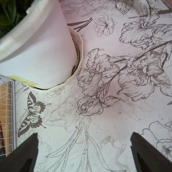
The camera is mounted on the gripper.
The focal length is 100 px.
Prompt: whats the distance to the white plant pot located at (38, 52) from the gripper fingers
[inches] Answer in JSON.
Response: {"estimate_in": 4.2}

